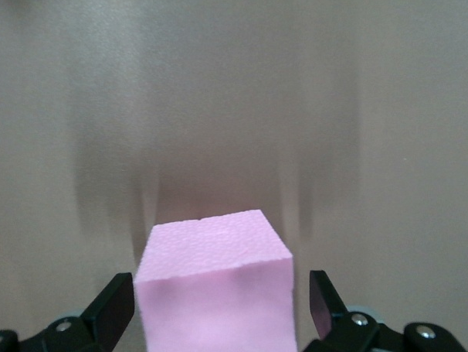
What is the current distance between the fingertips and the pink block @ [214, 278]?

Around 0.055m to the pink block @ [214, 278].

